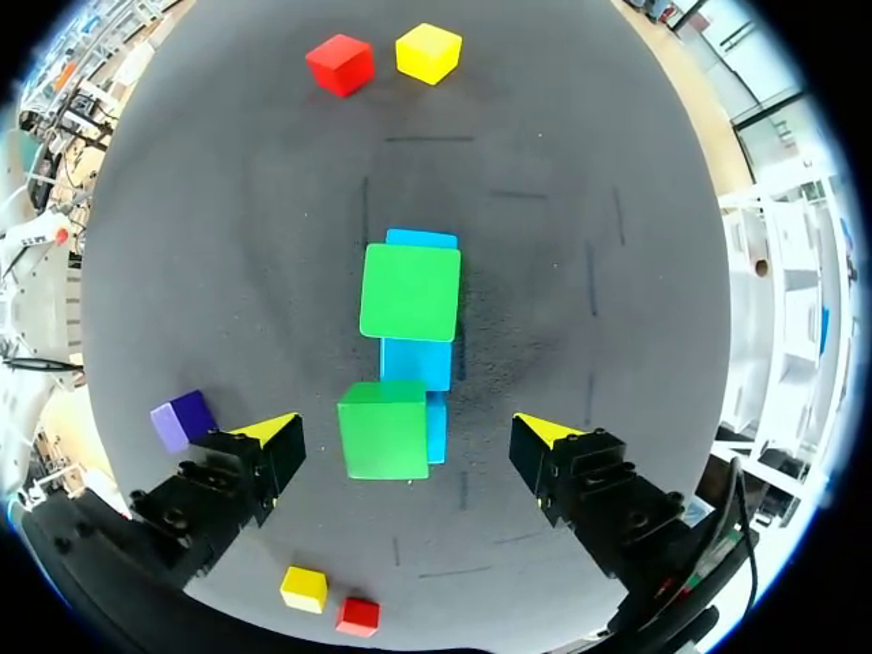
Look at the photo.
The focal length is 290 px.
How wide is the green cube near 410,279, so I know how far to open the claw?
[A] 0.029 m [B] 0.079 m [C] 0.131 m [D] 0.048 m
A
Depth to the purple cube near 180,421, please.
[A] 0.116 m [B] 0.050 m [C] 0.076 m [D] 0.178 m
A
Estimate how far the green cube near 410,279 lies from the purple cube near 180,421 in the physical scene.
[A] 0.295 m [B] 0.557 m [C] 0.156 m [D] 0.083 m
C
